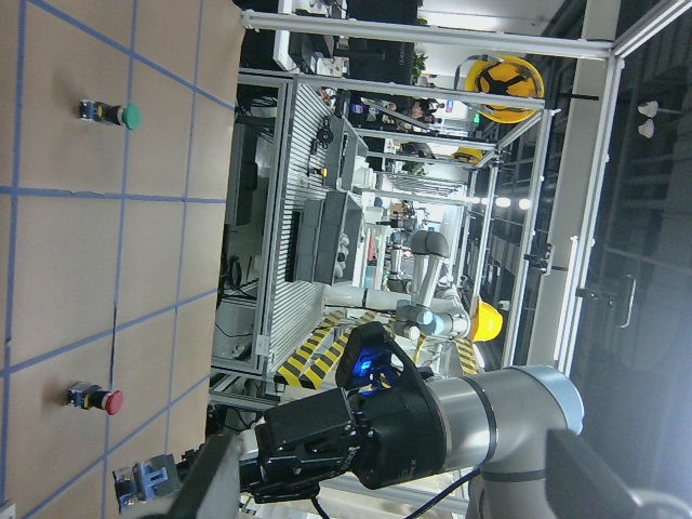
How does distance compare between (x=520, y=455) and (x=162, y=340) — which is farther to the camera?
(x=162, y=340)

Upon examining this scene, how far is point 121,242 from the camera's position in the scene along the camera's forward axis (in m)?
0.866

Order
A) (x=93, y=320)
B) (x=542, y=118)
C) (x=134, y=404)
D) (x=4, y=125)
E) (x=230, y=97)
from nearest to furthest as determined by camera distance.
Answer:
(x=4, y=125) → (x=93, y=320) → (x=134, y=404) → (x=230, y=97) → (x=542, y=118)

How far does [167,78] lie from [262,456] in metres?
0.800

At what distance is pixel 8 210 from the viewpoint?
62.6 centimetres

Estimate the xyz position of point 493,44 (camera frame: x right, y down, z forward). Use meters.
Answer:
(0.332, -0.512, 1.207)

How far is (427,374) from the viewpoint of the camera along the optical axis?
1.467 feet

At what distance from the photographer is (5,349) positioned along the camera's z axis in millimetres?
649

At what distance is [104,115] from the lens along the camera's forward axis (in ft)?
2.451

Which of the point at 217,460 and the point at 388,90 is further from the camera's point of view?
the point at 388,90

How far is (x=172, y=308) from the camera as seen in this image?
105.8 cm

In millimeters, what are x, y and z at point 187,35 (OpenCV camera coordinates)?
(-328, -440, 991)

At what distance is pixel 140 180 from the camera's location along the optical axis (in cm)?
89.9

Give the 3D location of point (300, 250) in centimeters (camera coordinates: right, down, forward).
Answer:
(-21.3, -3.3, 197.6)

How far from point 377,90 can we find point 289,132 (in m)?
0.344

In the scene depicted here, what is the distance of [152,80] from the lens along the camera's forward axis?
897mm

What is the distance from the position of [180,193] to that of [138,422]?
0.462 m

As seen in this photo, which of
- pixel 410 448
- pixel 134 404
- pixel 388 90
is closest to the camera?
pixel 410 448

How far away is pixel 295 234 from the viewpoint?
77.81 inches

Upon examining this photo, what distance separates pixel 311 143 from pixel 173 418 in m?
1.277

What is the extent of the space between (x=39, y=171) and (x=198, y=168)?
1.449ft

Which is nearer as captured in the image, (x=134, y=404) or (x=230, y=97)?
(x=134, y=404)

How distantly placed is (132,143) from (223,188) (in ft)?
1.186
